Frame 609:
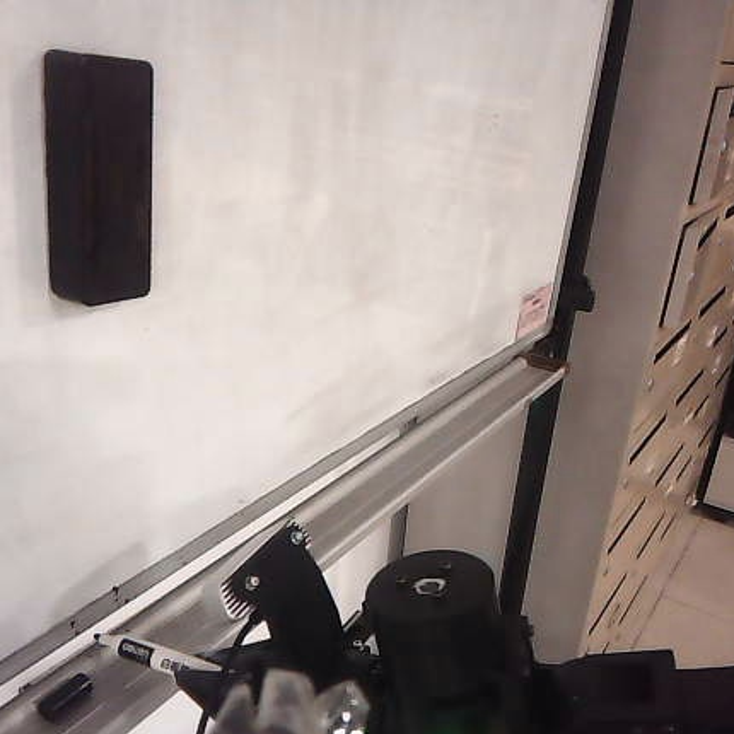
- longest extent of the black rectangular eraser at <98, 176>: 12.3 cm.
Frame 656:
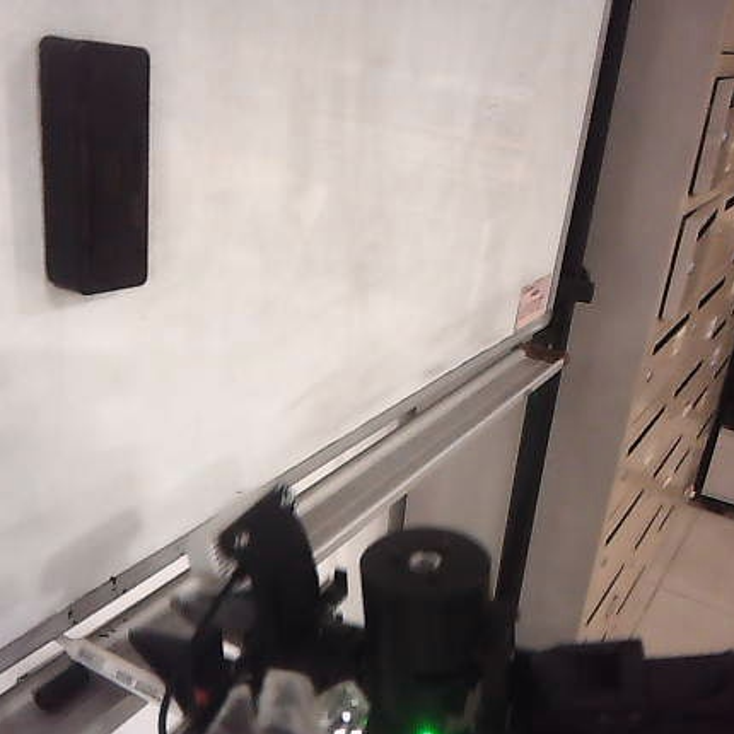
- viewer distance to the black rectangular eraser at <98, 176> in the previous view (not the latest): 39.6 cm.
